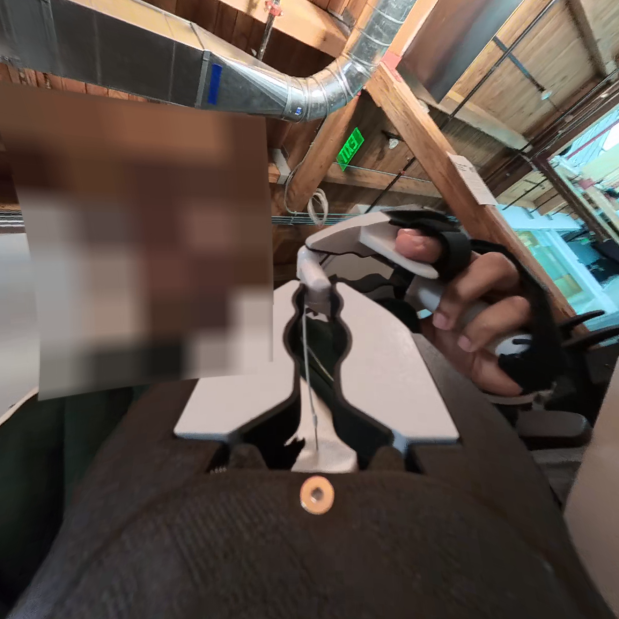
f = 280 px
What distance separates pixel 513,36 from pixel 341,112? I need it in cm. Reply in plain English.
Straight line: 243.5 cm.
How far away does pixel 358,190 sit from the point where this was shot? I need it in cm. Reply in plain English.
About 435.0 cm from the camera.
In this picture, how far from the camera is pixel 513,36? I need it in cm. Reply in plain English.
The camera is 291.3 cm from pixel 513,36.
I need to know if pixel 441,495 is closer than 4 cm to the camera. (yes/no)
no
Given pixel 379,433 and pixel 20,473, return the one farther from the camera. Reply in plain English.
That would be pixel 20,473.
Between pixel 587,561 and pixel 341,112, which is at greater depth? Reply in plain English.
It would be pixel 341,112.
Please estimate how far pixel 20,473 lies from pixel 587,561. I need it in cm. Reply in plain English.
Roughly 41.9 cm.
